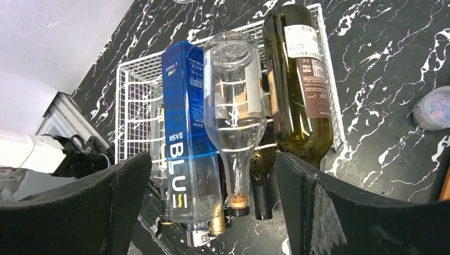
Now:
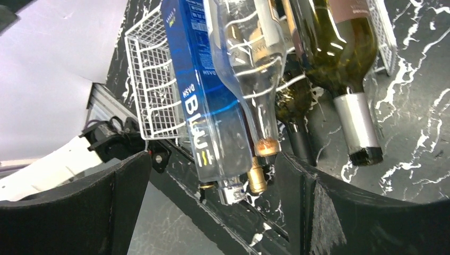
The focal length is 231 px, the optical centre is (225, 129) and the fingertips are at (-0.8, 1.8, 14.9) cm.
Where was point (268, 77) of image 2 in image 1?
[247, 138]
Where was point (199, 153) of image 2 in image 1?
[175, 195]
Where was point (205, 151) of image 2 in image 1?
[182, 194]
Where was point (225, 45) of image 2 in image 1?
[213, 102]
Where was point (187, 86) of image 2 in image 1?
[175, 133]
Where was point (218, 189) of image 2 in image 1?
[187, 230]
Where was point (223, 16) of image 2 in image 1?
[217, 80]
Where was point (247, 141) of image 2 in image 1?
[219, 190]
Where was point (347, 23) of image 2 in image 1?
[315, 120]
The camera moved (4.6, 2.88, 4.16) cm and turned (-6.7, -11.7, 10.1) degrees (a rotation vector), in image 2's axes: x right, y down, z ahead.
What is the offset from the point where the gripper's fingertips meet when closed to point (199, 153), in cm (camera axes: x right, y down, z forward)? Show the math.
In image 1: (175, 195)
Lens distortion: small
With the camera's turn undone = (175, 195) rotated by (6.7, 11.7, -10.1) degrees = (233, 169)
Shift in x = 233 - 199 = 34 px
Pixels from centre = 233 - 225 = 8 px
Depth = (focal length * move right - pixels from centre * move ahead) / shift = (231 * 4.6 - 8 * 4.16) / 34 = (1062.6 - 33.28) / 34 = 1029.32 / 34 = 30.3 cm
Right of the camera = (x - centre x) * depth / focal length = (199 - 225) * 30.3 / 231 = -3.4 cm
Down from the camera = (y - centre y) * depth / focal length = (153 - 129) * 30.3 / 231 = 3.1 cm
From the fingertips = (right, down, depth) - fingertips = (-3.4, 3.1, 30.3) - (-0.8, 1.8, 14.9) = (-2.6, 1.3, 15.4) cm
Is that point where the fingertips would close? no
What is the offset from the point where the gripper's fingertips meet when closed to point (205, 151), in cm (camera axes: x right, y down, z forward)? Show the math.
In image 1: (182, 194)
Lens distortion: small
With the camera's turn undone = (182, 194) rotated by (6.7, 11.7, -10.1) degrees = (239, 167)
Shift in x = 239 - 205 = 34 px
Pixels from centre = 239 - 225 = 14 px
Depth = (focal length * move right - pixels from centre * move ahead) / shift = (231 * 4.6 - 14 * 4.16) / 34 = (1062.6 - 58.24) / 34 = 1004.36 / 34 = 29.5 cm
Right of the camera = (x - centre x) * depth / focal length = (205 - 225) * 29.5 / 231 = -2.6 cm
Down from the camera = (y - centre y) * depth / focal length = (151 - 129) * 29.5 / 231 = 2.8 cm
From the fingertips = (right, down, depth) - fingertips = (-2.6, 2.8, 29.5) - (-0.8, 1.8, 14.9) = (-1.8, 1.0, 14.6) cm
Is that point where the fingertips would close? no
